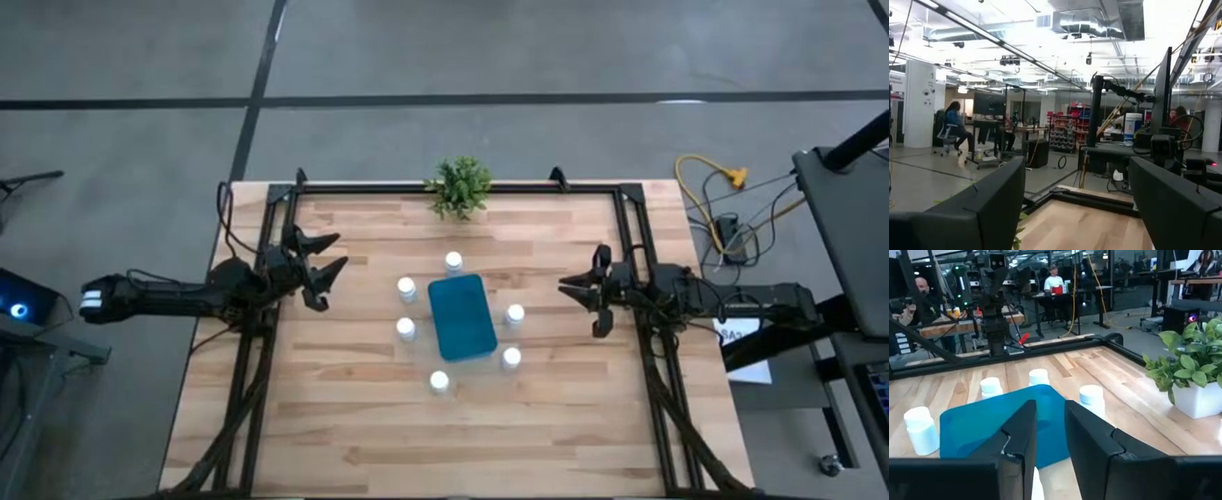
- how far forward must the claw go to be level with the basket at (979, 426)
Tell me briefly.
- Close to 23.0 centimeters.
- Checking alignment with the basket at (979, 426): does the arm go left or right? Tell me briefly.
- For the basket at (979, 426), it's left.
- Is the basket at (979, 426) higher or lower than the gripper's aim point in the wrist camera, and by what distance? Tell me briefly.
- Around 16.1 centimeters down, I think.
